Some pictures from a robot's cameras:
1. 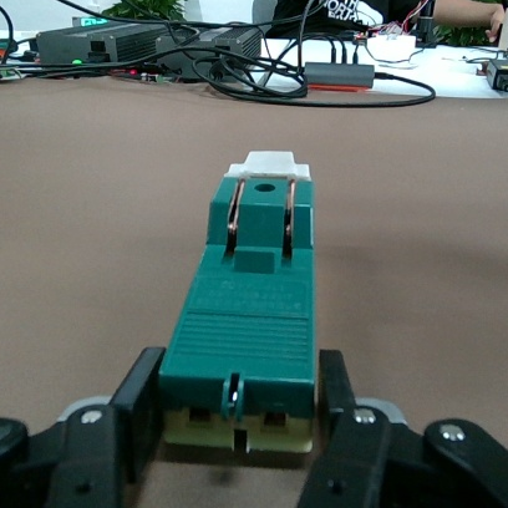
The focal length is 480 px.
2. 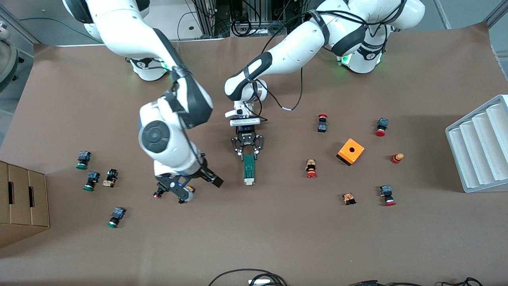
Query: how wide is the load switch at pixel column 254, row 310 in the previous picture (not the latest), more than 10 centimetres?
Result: No
